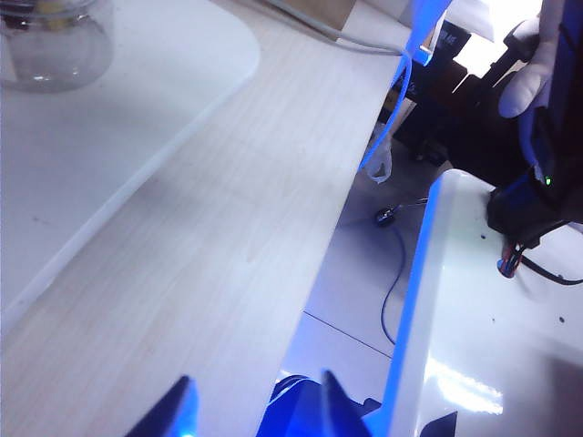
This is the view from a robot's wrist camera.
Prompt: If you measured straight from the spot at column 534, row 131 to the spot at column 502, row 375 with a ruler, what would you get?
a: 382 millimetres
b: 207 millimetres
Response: b

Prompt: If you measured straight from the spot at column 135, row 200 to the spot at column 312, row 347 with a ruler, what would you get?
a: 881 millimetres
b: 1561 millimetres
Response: a

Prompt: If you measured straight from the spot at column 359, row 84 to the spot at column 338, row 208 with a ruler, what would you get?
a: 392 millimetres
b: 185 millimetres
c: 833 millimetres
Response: b

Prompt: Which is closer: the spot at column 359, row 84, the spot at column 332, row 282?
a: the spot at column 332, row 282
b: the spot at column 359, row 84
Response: b

